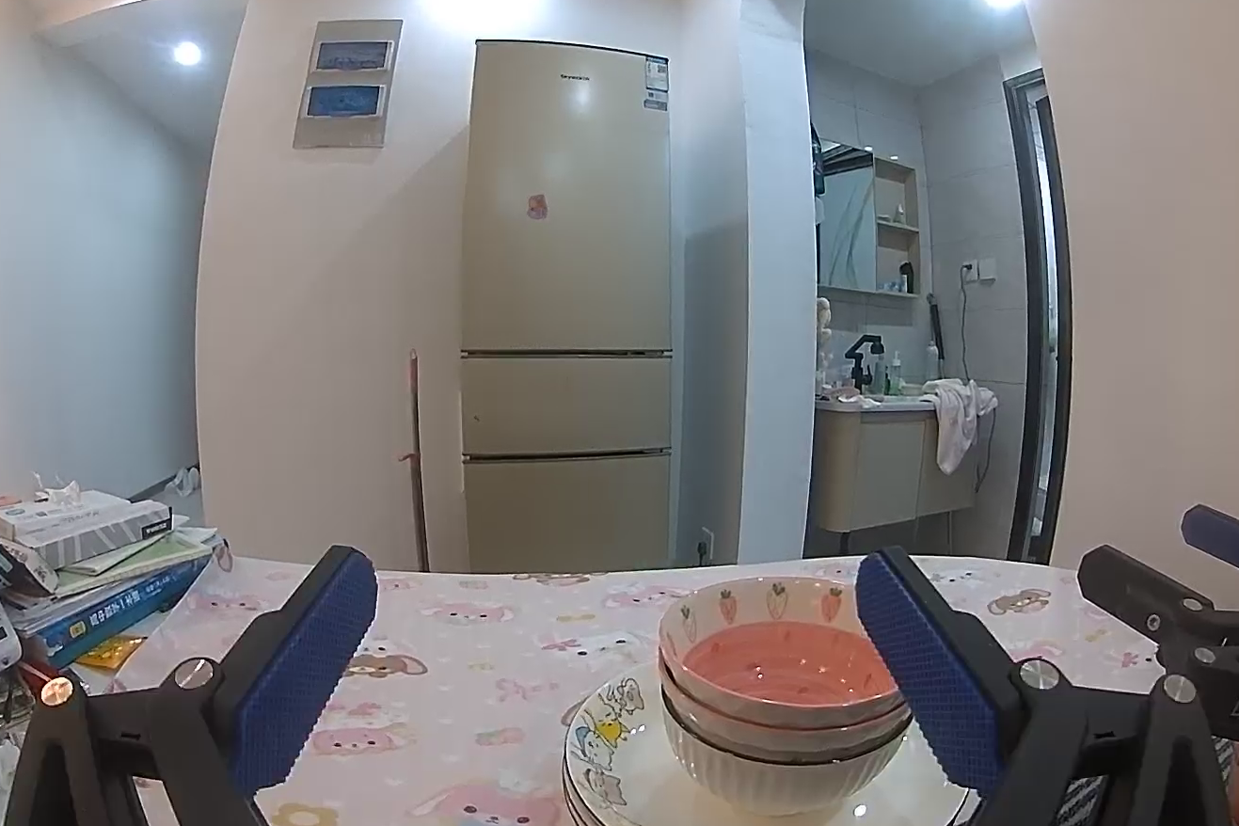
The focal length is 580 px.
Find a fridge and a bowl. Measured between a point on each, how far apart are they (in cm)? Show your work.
Fridge: pixel (568, 144), depth ≈ 135.7 cm
Bowl: pixel (767, 789), depth ≈ 17.8 cm
Difference across the image ≈ 77.0 cm
Depth difference = 135.7 - 17.8 = 117.9 cm
Distance = sqrt(difference across the image^2 + depth difference^2) = sqrt(77.0^2 + 117.9^2) = 140.8 cm
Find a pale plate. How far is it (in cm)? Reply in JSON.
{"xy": [626, 772], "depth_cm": 24.5}
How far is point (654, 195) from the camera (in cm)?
142.8
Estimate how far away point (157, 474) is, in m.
2.842
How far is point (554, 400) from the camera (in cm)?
138.1
